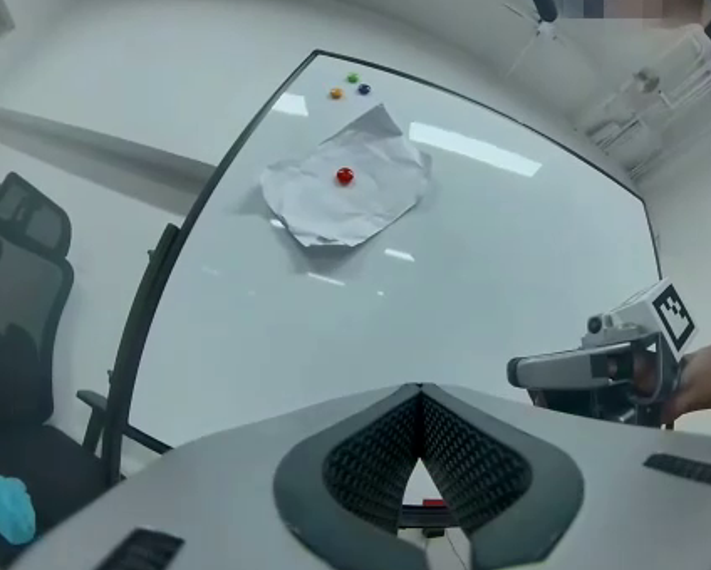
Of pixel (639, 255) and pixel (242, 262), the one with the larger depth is pixel (639, 255).
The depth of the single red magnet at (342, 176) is 41.8 centimetres.
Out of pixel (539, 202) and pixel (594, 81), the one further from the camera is pixel (594, 81).
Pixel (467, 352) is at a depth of 37.1 centimetres.
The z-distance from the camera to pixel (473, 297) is 39.2 centimetres.
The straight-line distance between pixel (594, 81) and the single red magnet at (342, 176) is 200.8 centimetres.
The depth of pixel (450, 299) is 38.9 centimetres.
